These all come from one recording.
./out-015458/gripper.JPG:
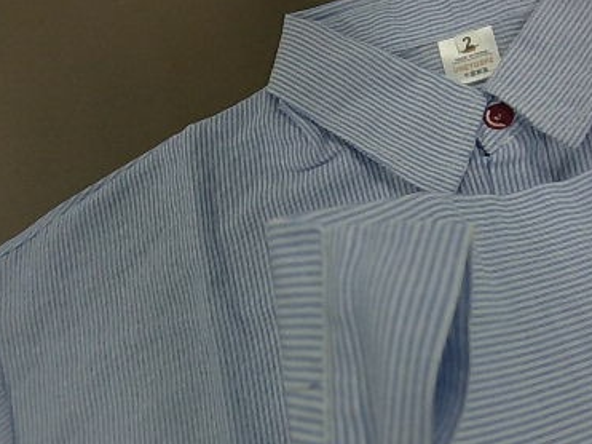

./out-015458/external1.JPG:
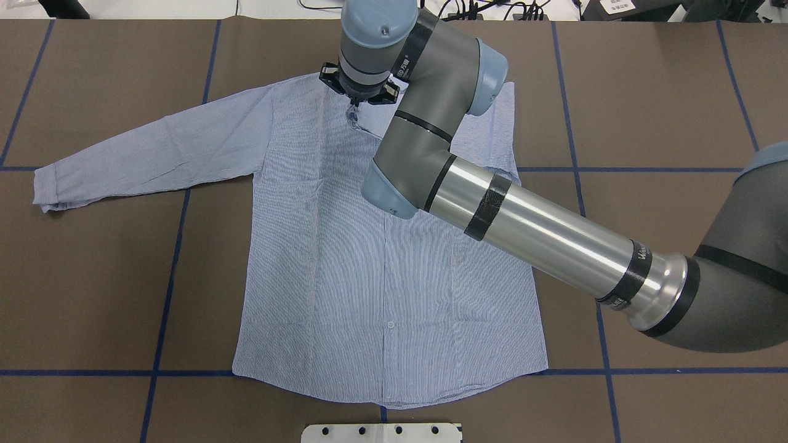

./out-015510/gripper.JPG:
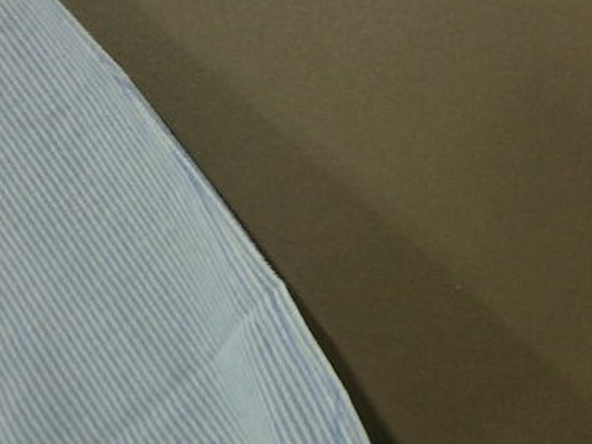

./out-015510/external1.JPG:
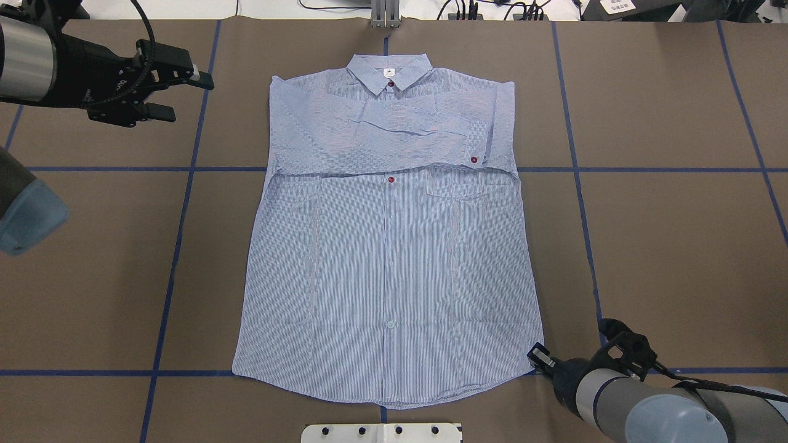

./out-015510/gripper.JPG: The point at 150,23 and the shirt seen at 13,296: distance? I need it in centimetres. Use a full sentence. The 3D distance between the point at 150,23 and the shirt seen at 13,296 comes to 9.2 cm.
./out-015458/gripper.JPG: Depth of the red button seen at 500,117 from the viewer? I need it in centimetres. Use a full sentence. The camera sees the red button seen at 500,117 at a depth of 32.5 cm.
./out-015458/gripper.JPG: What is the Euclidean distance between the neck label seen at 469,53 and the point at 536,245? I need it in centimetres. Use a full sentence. The direct distance between the neck label seen at 469,53 and the point at 536,245 works out to 9.5 cm.
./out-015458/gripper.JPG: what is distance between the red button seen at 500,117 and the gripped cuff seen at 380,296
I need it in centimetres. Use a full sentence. The red button seen at 500,117 and the gripped cuff seen at 380,296 are 17.3 cm apart.
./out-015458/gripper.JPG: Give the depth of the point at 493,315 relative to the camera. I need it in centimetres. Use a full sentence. The estimated depth of the point at 493,315 from the camera is 30.6 cm.
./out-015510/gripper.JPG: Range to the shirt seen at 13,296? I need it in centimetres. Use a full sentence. The shirt seen at 13,296 appears at a camera distance of 22.5 cm.
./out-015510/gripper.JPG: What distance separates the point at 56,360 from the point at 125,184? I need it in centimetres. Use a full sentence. Measured point to point, the point at 56,360 and the point at 125,184 are 5.5 cm apart.
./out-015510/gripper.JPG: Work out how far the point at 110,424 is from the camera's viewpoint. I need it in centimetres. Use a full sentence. The depth of the point at 110,424 is 21.1 cm.
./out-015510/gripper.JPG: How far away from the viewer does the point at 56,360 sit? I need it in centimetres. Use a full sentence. Looking through the camera, the point at 56,360 is about 21.8 cm away.
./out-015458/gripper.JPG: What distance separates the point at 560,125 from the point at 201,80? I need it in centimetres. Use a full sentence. The estimated distance from the point at 201,80 to the point at 560,125 is 17.8 cm.
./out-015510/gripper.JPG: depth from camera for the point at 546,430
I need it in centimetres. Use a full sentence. In camera coordinates, the point at 546,430 has a depth of 17.8 cm.
